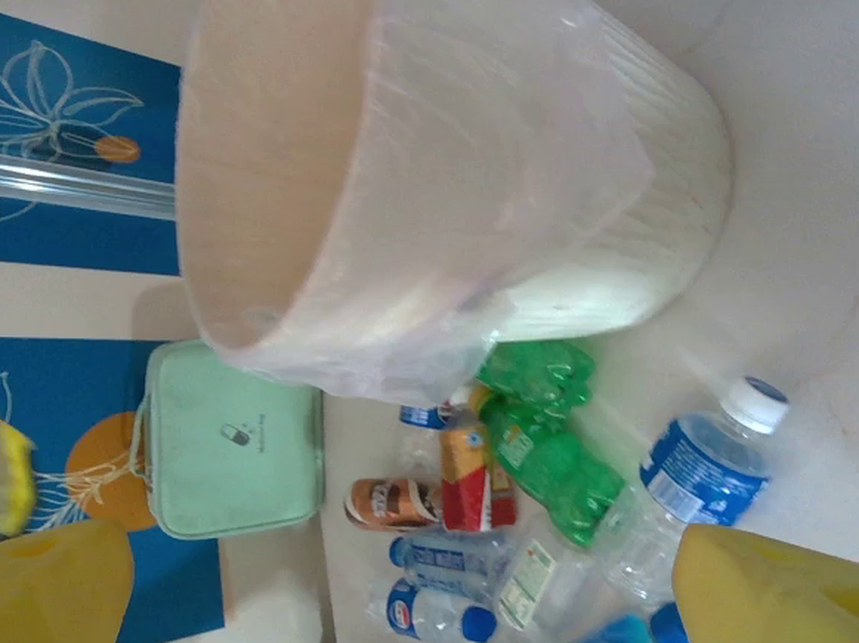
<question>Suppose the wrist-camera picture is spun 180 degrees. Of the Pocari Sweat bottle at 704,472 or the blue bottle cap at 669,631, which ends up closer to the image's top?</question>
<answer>the blue bottle cap</answer>
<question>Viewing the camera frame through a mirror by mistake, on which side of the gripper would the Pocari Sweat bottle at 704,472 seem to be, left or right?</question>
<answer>left</answer>
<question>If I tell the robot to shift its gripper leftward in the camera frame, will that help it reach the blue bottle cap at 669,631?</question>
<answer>no</answer>
